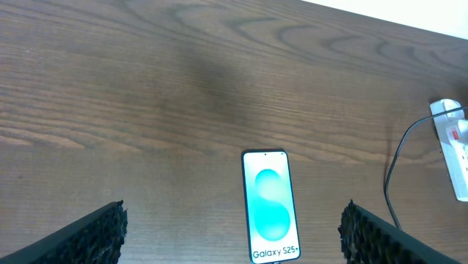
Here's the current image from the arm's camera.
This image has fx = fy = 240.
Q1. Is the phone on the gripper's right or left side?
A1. right

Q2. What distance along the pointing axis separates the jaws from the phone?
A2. 19.2 centimeters

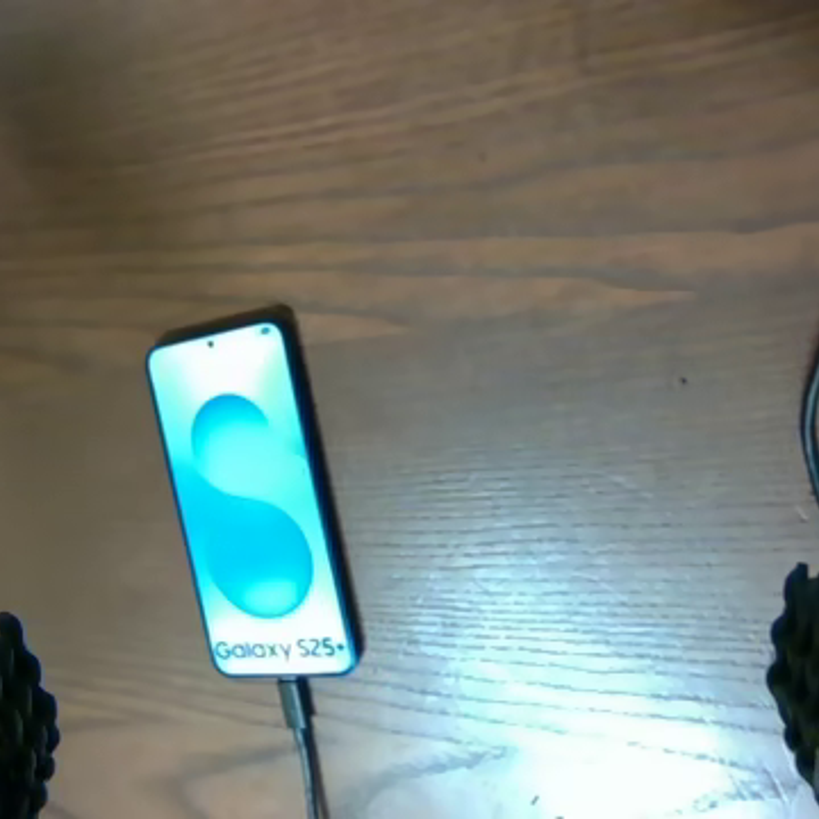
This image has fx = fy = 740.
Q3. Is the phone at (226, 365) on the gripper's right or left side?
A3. left

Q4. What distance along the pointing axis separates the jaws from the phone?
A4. 22.7 centimeters

